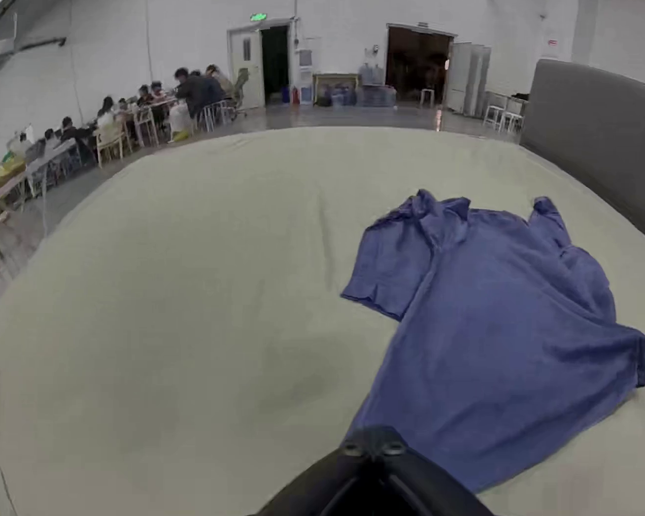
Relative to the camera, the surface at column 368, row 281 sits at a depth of 14.3in.
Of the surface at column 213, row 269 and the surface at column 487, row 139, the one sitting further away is the surface at column 487, row 139.
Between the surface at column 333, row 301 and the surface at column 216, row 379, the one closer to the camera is the surface at column 216, row 379.
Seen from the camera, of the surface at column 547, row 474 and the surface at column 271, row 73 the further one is the surface at column 271, row 73.
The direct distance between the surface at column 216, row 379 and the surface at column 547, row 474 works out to 13.7in.
